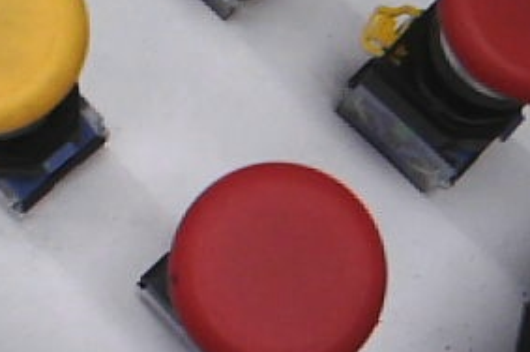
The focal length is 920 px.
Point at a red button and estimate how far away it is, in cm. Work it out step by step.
Position in the image: (278, 272)
Opposite edges: (169, 274), (384, 274)
Size in the image = 384 - 169 = 215 px
Real size ≈ 3.7 cm
Distance from the camera = focal length · real size / size in the image = 920 · 3.7 / 215 = 15.8 cm
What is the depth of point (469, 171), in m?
0.243
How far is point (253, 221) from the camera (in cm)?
15.7
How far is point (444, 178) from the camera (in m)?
0.224
